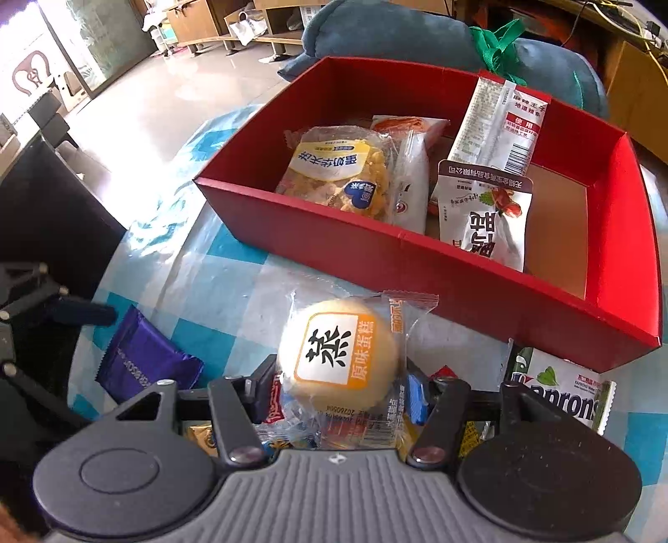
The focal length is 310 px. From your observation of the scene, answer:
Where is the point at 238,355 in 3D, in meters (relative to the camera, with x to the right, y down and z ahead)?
(-0.064, 0.043, 0.194)

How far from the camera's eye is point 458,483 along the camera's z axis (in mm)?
47

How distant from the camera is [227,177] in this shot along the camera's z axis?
195mm

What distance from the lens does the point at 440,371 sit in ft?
0.54

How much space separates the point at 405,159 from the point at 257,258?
0.13 meters

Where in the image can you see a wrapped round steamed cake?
(338, 355)

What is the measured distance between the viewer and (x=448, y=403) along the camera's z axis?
0.08 meters

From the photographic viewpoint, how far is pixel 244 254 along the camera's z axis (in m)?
0.23

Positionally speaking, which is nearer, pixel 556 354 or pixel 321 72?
pixel 556 354

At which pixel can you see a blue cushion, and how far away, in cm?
(400,37), 23.2 cm

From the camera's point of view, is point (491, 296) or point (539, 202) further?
point (539, 202)

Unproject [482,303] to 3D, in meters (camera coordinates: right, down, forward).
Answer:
(0.071, 0.007, 0.141)

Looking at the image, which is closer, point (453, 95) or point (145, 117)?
point (453, 95)

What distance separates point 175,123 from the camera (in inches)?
34.95

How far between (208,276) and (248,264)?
3.4 cm

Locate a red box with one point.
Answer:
(417, 250)

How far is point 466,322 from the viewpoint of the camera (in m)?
0.17

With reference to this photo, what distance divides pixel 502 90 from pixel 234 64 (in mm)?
1322

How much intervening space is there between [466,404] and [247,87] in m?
1.16

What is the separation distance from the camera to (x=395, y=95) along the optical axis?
0.24 metres
